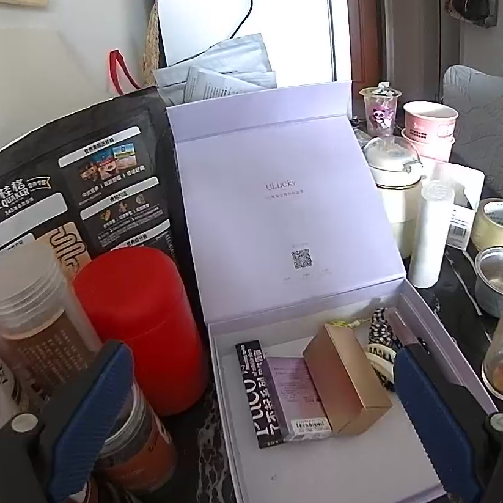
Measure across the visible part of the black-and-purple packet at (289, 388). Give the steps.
Physical size ~ 6.2 cm
Edge pixels: (247, 398), (313, 383)
Apparent size = sqrt((313 - 247)**2 + (398 - 383)**2) = 68 px
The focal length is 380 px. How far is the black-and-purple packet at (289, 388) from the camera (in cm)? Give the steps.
Distance from the camera = focal length * physical size / apparent size = 380 * 6.2 / 68 = 34.6 cm
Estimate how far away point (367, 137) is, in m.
0.782
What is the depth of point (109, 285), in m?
0.281
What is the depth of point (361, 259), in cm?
38.9
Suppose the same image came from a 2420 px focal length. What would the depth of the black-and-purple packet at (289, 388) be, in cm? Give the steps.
Distance from the camera = focal length * physical size / apparent size = 2420 * 6.2 / 68 = 220.6 cm
